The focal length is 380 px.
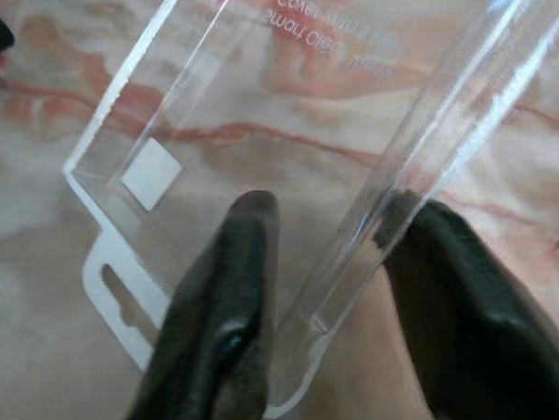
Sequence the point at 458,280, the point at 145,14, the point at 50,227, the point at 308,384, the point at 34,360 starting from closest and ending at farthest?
the point at 458,280
the point at 308,384
the point at 34,360
the point at 50,227
the point at 145,14

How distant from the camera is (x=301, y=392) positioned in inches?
3.44

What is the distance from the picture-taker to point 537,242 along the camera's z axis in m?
0.123

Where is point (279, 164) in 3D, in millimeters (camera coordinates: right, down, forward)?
(0, -17, 142)

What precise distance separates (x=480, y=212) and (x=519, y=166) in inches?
1.07

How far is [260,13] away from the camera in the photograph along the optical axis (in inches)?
6.72

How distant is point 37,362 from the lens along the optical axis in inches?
4.58

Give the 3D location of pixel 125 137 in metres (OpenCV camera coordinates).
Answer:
(-0.065, -0.030, 0.158)

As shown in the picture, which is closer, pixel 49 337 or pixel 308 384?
pixel 308 384

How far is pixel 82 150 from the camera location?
15.8cm

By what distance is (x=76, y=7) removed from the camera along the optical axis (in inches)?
8.36

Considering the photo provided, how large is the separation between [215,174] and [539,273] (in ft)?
0.376

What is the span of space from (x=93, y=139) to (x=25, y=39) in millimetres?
92

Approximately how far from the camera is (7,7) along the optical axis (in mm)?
214

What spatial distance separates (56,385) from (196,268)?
0.082 metres

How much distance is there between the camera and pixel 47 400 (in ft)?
0.365

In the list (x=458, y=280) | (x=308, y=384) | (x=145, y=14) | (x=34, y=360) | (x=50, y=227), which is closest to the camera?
(x=458, y=280)

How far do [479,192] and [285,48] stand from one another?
0.098m

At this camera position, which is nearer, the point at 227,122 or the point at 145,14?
the point at 227,122

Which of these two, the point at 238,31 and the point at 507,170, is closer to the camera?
the point at 507,170

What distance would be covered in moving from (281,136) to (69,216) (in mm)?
91

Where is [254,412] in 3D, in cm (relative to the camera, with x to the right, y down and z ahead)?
(-0.4, 3.5, 6.5)

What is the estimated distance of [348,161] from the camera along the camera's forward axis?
136 mm
